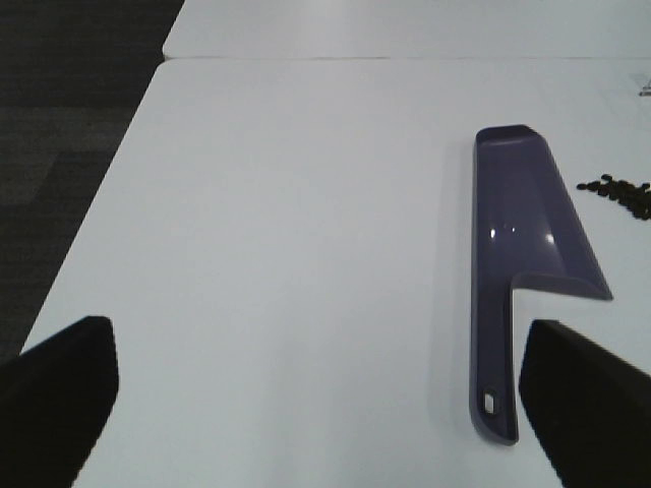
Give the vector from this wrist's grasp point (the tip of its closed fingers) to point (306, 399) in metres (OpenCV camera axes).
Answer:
(-0.013, 0.100, 0.254)

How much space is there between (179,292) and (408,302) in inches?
7.78

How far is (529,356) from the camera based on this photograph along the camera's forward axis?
0.119 meters

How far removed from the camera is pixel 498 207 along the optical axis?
0.477 metres

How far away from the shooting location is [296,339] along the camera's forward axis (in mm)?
406

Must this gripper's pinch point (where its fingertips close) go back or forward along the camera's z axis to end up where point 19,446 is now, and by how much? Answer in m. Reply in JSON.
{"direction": "back", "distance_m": 0.038}

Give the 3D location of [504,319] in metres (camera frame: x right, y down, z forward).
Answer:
(0.142, 0.077, 0.398)

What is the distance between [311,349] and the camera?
0.400 m

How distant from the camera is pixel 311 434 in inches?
14.09

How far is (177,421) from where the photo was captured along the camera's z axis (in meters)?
0.367

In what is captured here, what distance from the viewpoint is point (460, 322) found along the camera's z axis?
41.1 centimetres

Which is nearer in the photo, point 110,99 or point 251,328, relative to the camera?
point 251,328

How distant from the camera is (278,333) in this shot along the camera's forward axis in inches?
16.10

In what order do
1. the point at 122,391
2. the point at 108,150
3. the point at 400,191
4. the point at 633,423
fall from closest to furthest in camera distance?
the point at 633,423, the point at 122,391, the point at 400,191, the point at 108,150

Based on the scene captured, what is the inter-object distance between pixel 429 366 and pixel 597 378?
0.307 metres

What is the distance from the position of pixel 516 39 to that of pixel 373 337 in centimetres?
48.9

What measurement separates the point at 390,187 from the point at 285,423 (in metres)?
0.252

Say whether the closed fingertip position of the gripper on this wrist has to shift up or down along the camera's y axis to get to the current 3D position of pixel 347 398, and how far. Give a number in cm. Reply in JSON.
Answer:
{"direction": "down", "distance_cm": 9.9}

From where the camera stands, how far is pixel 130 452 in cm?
35.3

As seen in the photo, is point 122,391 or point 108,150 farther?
point 108,150

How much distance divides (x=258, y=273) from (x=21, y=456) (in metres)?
0.364

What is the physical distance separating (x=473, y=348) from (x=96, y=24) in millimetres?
1905

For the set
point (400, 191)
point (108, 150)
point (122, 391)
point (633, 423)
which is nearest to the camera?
point (633, 423)

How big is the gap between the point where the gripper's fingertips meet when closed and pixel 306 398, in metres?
0.273

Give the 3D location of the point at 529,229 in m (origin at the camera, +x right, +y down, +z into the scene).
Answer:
(0.188, 0.007, 0.461)

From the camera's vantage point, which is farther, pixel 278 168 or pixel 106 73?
pixel 106 73

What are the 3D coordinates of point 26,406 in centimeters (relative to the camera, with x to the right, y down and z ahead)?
(-5.0, 3.1, 8.5)
